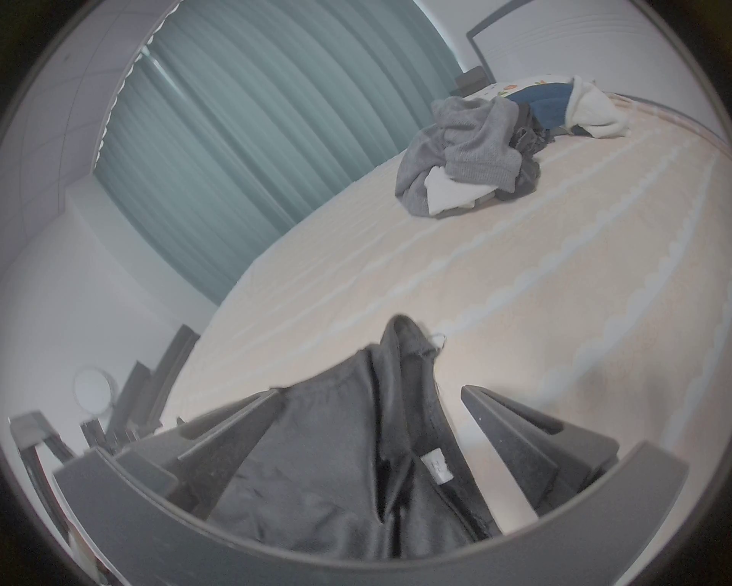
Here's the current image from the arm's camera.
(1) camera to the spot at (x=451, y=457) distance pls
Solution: Depth: 8.8 cm.
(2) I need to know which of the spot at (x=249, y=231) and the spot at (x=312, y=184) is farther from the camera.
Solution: The spot at (x=249, y=231) is the farther one.
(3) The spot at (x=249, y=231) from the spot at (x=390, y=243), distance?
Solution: Estimated: 172.3 cm.
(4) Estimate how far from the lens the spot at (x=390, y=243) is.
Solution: Its depth is about 29.6 cm.
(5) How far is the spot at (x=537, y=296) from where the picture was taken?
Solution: It's roughly 11.8 cm from the lens.
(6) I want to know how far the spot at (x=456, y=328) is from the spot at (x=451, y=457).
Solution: I get 9.1 cm.
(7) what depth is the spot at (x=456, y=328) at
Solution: Roughly 14.6 cm.
